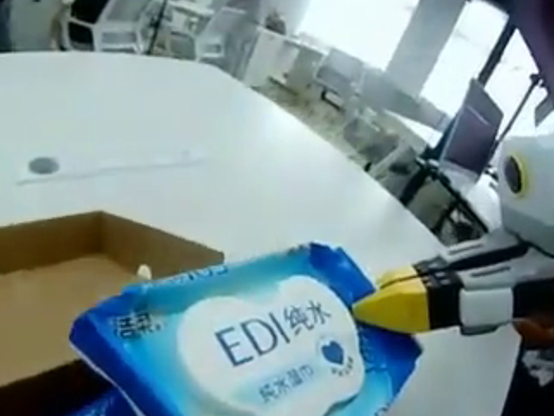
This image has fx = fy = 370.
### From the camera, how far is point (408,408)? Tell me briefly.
334 mm or so.

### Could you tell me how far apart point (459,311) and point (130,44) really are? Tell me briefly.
Somewhere around 2820 mm.

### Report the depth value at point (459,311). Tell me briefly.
The camera is 179 mm from point (459,311).

